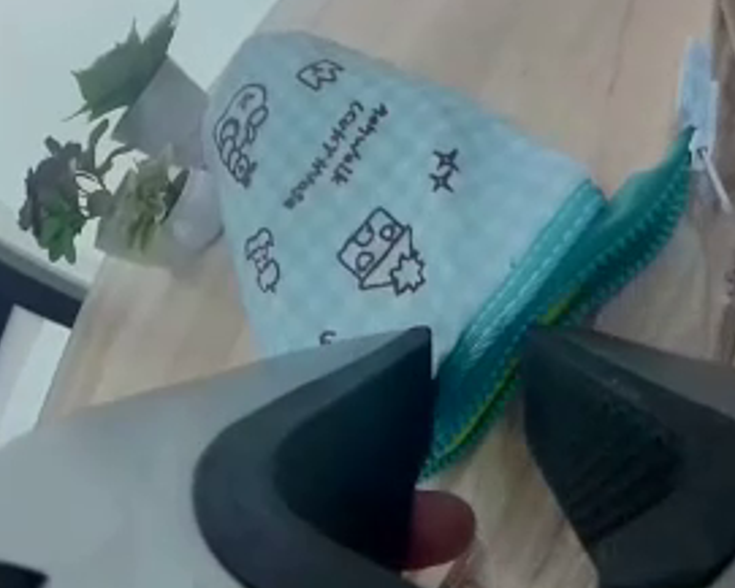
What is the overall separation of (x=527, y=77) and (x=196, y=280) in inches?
11.24

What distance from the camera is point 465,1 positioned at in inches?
8.14

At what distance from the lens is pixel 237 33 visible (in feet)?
2.970

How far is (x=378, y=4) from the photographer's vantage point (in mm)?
295

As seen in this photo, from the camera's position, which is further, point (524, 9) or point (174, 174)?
point (174, 174)

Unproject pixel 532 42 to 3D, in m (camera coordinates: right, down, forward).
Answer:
(0.077, -0.118, 0.157)

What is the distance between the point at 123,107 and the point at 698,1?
453 millimetres

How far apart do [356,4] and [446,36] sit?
18.3 centimetres

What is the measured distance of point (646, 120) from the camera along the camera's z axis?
0.111 metres

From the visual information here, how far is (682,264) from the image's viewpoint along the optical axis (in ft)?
0.311

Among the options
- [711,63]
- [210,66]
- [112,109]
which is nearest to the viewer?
[711,63]

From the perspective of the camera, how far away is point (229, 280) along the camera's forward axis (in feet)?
0.958

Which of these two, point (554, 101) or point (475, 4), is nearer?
point (554, 101)

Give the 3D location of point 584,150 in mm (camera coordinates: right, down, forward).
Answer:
(78, -49, 128)

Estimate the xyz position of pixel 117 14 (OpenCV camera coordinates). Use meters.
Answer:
(-0.613, -0.565, 0.754)

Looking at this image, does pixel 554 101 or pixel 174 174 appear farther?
pixel 174 174

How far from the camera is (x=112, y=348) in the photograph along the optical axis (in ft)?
1.470

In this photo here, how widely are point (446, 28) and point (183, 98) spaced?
0.961ft

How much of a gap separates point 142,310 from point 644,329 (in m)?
0.427

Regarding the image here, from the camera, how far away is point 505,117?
0.521ft

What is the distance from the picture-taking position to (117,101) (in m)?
0.344

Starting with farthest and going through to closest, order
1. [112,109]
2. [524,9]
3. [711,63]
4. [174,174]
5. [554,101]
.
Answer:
[112,109] > [174,174] > [524,9] > [554,101] > [711,63]

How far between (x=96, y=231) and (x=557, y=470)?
1.283ft
